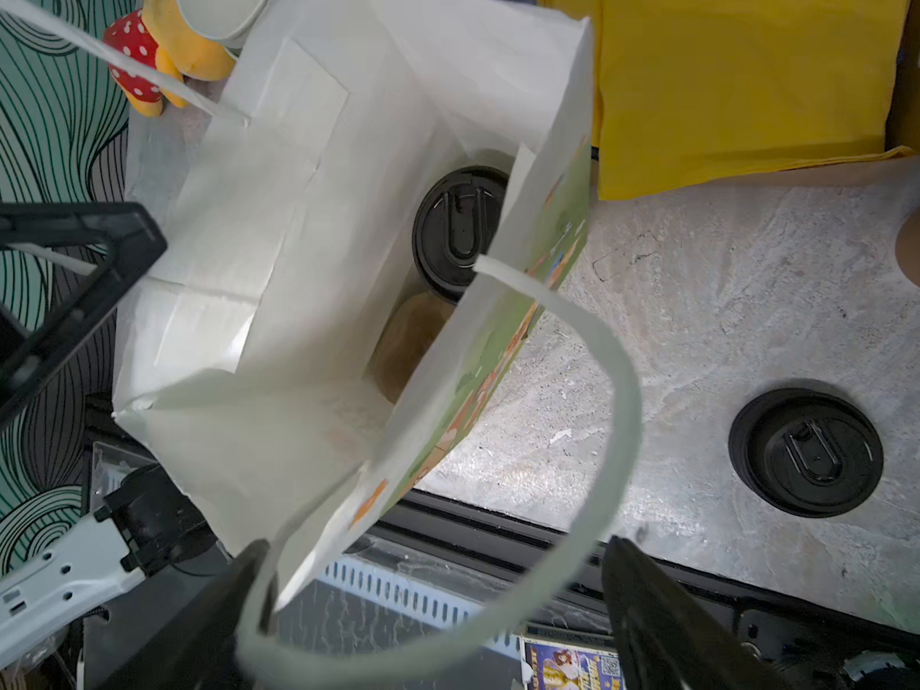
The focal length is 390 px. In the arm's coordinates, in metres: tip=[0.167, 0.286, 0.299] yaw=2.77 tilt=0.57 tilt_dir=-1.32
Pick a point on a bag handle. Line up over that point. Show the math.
Bag handle: pixel (286, 667)
Spot straight below the gripper: (540, 392)
Error right in the image: about -0.017 m
Error up in the image: about -0.006 m
Image right, in the arm's axes = (cos(yaw), sin(yaw)) = (cos(2.77), sin(2.77)) = (-0.932, 0.363)
Image up, in the arm's axes = (-sin(yaw), cos(yaw)) = (-0.363, -0.932)
Move = error right * image right + error up * image up = -0.017 * (-0.932, 0.363) + (-0.006) * (-0.363, -0.932) = (0.018, -0.001) m
New position = tip + move = (0.167, 0.286) + (0.018, -0.001) = (0.185, 0.285) m
Distance to move = sqrt(0.018^2 + (-0.001)^2) = 0.018 m
Lined up already (within 0.02 m)? 0.018 < 0.02, so yes
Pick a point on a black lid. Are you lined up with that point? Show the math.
Black lid: pixel (803, 441)
Spot straight below the gripper: (540, 392)
Error right in the image: about 0.191 m
Error up in the image: about -0.023 m
Image right, in the arm's axes = (cos(yaw), sin(yaw)) = (cos(2.77), sin(2.77)) = (-0.932, 0.363)
Image up, in the arm's axes = (-sin(yaw), cos(yaw)) = (-0.363, -0.932)
Move = error right * image right + error up * image up = 0.191 * (-0.932, 0.363) + (-0.023) * (-0.363, -0.932) = (-0.170, 0.091) m
New position = tip + move = (0.167, 0.286) + (-0.170, 0.091) = (-0.003, 0.377) m
Distance to move = sqrt((-0.170)^2 + 0.091^2) = 0.193 m
Lined up (within 0.02 m)? 0.193 >= 0.02, so no
